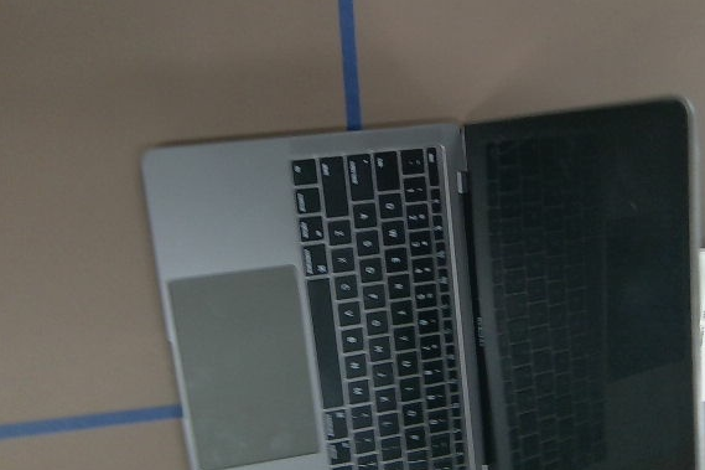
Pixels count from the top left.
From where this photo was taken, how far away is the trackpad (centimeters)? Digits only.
39.4
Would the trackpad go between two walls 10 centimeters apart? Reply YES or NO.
YES
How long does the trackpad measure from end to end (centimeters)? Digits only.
13.6
